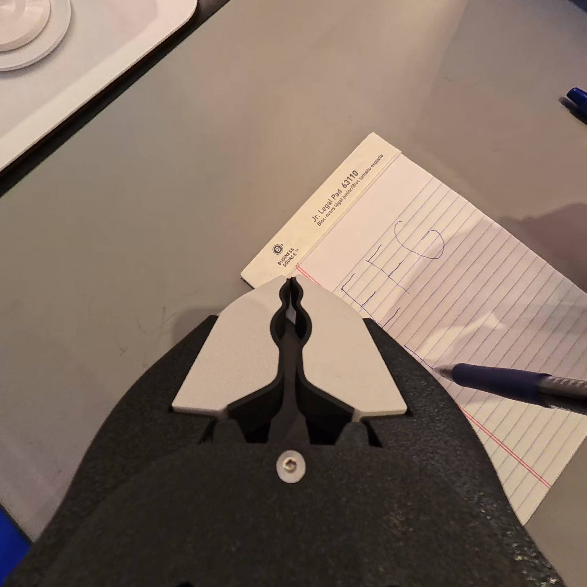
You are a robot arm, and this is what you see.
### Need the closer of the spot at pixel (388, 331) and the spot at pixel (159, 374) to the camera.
The spot at pixel (159, 374).

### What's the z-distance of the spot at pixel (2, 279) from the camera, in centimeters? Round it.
15 cm.

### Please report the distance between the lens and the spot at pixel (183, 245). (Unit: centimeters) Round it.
15 cm.

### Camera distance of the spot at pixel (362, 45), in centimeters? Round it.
17 cm.

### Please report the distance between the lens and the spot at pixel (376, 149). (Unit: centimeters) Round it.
16 cm.

